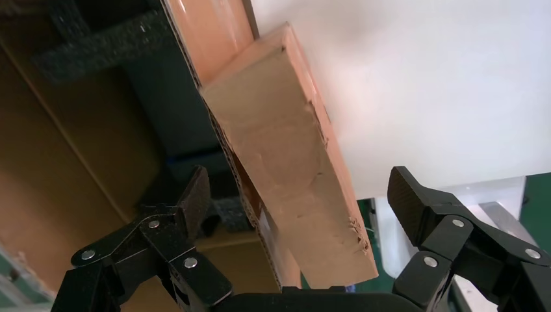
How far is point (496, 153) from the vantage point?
1.454ft

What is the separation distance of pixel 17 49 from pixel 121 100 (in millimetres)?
172

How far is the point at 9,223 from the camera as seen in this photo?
32.0cm

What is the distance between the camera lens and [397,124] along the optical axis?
1.421ft

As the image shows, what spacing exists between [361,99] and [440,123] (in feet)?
0.42

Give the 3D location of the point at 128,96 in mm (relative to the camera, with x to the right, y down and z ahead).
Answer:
(-283, -121, 538)

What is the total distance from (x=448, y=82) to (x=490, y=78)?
55mm

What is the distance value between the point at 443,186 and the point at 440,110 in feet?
0.47

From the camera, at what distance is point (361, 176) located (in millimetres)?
481

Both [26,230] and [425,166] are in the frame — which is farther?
[425,166]

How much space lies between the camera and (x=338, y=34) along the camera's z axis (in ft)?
1.25

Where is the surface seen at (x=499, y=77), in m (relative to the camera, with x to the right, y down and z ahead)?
(0.309, -0.114, 0.387)

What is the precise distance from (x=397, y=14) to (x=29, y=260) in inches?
21.52

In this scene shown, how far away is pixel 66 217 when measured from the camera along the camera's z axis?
390 mm

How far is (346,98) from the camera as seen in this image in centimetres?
42.1

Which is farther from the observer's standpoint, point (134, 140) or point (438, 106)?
point (134, 140)

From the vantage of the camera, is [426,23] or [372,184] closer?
[426,23]

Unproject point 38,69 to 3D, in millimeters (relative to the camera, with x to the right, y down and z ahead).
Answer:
(-341, -129, 400)

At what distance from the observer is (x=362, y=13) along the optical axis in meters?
0.37

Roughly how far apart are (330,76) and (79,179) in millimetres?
405

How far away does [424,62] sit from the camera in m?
0.39
